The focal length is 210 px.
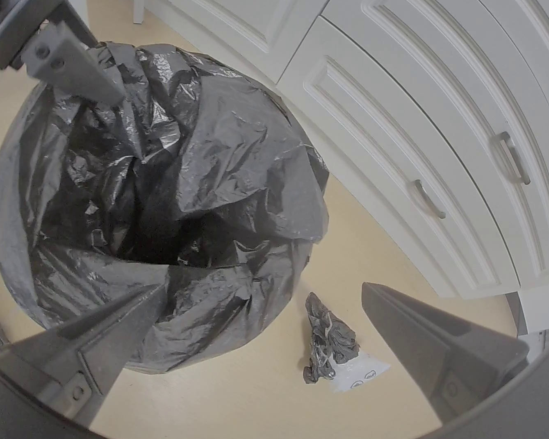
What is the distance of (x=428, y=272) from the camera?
54.7cm

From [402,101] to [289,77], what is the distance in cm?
22.8

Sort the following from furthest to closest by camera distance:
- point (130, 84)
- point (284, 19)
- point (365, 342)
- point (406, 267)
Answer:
point (406, 267), point (365, 342), point (284, 19), point (130, 84)

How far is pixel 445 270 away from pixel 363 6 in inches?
24.84

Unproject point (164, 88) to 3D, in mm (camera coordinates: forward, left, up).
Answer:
(120, 78, 90)

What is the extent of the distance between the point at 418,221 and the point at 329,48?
41.7 cm

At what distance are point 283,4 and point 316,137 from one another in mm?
287

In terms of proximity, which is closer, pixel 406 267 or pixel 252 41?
pixel 252 41

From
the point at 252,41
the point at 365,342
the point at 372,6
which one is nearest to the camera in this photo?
the point at 372,6

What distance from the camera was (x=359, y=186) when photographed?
0.491 m

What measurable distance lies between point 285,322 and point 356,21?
522 millimetres

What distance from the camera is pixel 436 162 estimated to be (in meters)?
0.332

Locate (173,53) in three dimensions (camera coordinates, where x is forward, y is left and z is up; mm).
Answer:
(121, 78, 125)

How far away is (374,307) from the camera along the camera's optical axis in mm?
90

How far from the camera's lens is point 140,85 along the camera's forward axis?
117mm

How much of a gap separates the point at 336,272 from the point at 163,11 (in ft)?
2.799

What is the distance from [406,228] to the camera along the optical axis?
491 mm

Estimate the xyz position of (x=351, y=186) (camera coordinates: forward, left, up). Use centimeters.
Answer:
(50.7, -19.2, 7.7)

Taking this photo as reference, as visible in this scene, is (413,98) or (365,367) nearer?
(413,98)

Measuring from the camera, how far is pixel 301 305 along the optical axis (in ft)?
1.299

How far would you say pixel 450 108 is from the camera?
0.827 feet

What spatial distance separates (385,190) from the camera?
0.448 m

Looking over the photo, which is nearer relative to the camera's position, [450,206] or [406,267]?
[450,206]
